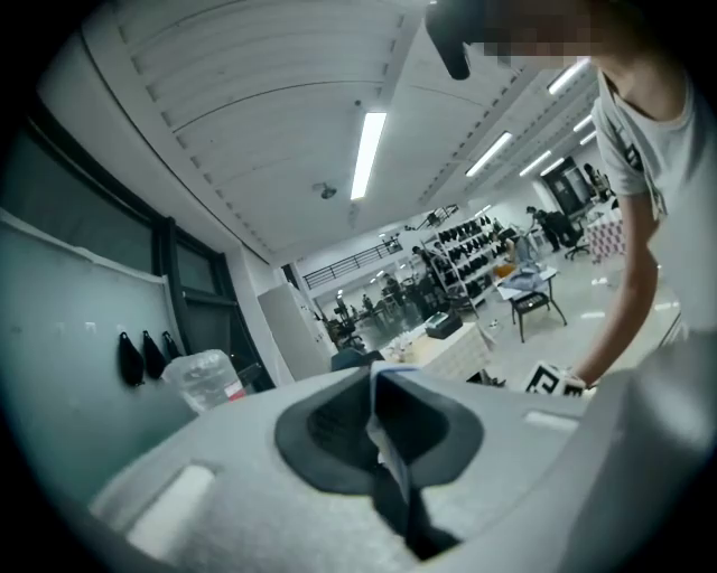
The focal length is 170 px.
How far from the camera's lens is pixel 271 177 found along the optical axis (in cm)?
153.3

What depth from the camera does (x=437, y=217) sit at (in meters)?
4.179

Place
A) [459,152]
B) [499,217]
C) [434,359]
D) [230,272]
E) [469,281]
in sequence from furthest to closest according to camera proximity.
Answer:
[499,217], [469,281], [459,152], [230,272], [434,359]

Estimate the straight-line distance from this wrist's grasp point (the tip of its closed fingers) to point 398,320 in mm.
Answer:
3968

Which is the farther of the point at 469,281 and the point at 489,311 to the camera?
the point at 469,281

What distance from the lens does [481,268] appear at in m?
3.430

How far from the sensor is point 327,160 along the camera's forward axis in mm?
1685

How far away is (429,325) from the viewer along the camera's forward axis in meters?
1.242

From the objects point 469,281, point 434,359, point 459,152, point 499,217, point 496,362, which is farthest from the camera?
point 499,217

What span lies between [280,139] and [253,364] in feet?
7.427

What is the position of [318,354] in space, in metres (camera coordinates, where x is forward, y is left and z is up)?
(1.779, 0.548, -0.800)

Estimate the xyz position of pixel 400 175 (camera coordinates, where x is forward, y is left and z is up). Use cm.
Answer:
(257.4, -56.1, 185.1)

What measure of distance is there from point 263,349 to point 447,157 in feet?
13.453

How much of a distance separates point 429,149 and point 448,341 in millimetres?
2760

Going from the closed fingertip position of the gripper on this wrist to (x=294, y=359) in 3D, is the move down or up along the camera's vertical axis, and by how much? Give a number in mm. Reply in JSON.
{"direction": "down", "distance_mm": 814}

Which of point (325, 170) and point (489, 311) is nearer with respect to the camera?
point (325, 170)

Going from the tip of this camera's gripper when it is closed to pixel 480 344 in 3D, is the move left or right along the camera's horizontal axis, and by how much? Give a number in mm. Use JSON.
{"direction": "right", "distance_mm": 771}

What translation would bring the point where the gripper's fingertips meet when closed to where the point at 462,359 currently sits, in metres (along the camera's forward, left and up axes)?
(0.850, -0.604, -0.444)

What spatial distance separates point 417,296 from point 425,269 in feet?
2.184

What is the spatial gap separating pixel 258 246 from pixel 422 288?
3438 mm

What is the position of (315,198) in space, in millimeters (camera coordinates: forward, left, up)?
(2244, 756, 1231)

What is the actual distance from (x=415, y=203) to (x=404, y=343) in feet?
12.387

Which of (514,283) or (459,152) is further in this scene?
(459,152)

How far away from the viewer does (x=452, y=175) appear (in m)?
2.871

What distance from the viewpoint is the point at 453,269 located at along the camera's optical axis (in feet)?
10.917

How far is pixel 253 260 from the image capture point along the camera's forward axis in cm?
220.3

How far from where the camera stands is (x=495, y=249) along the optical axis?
3626mm
